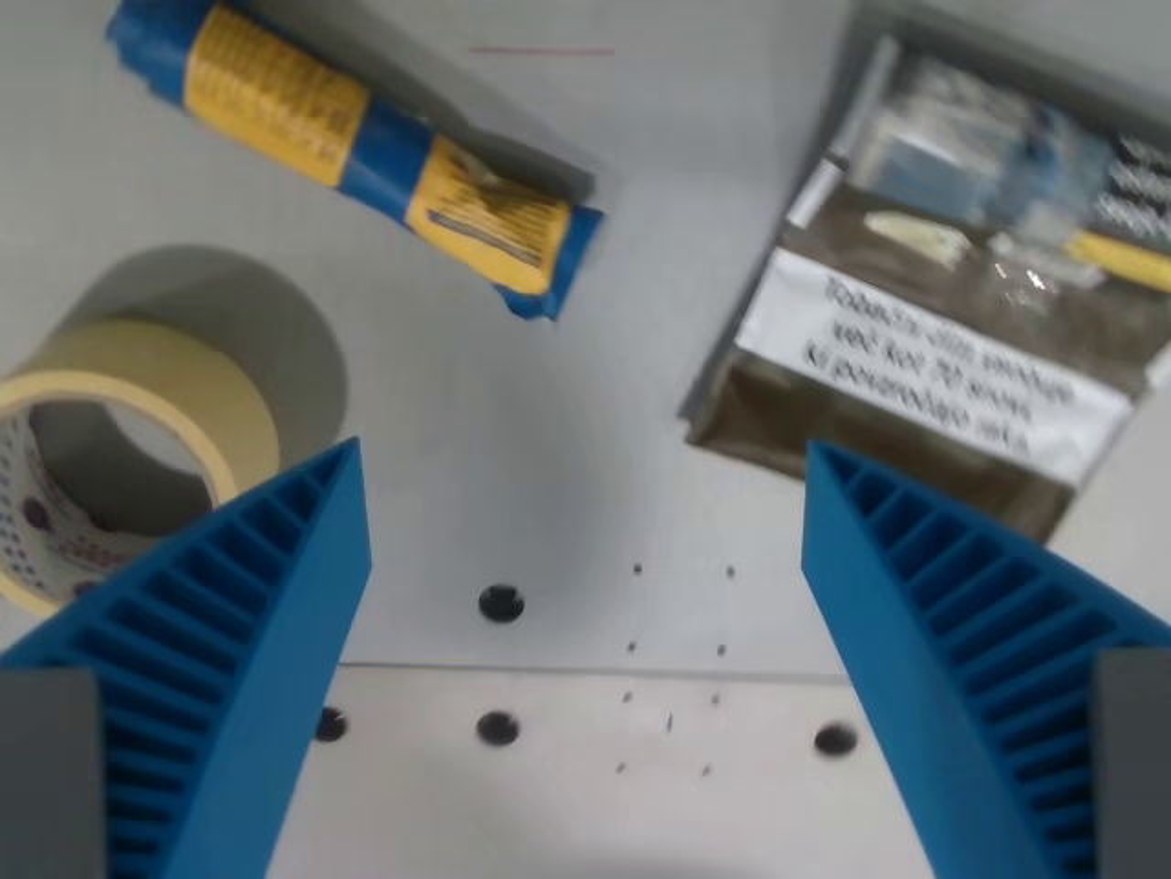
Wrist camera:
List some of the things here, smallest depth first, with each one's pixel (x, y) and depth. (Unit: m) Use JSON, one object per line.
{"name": "blue yellow tube", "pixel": [258, 88], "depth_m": 0.319}
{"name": "beige masking tape roll", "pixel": [52, 552], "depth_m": 0.389}

